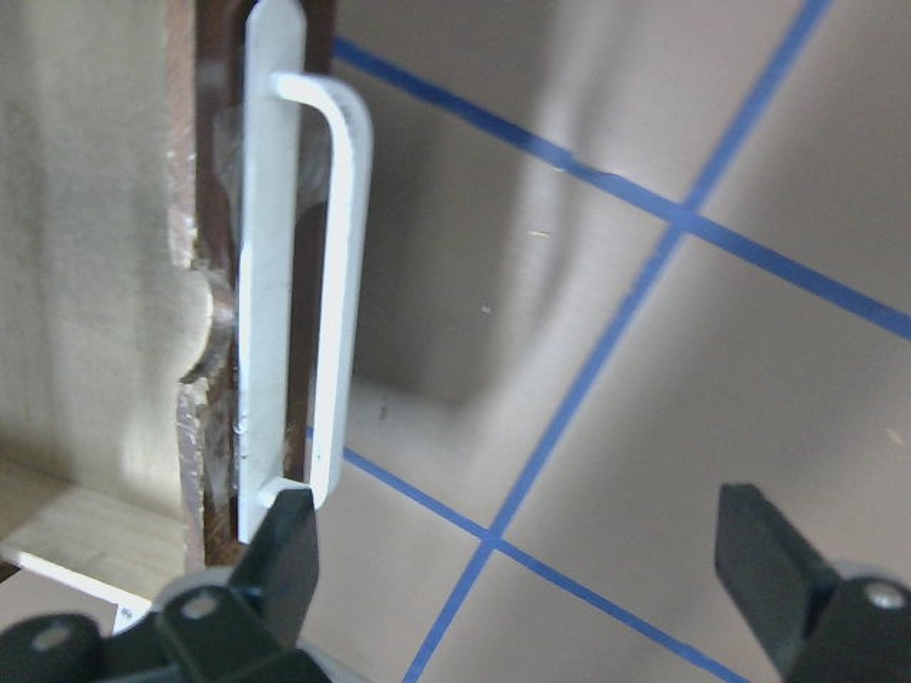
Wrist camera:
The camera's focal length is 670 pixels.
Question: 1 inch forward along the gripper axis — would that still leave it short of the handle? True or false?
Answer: true

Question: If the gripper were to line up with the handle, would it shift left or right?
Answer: The answer is left.

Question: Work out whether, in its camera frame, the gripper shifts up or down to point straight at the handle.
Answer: Up, in its own frame.

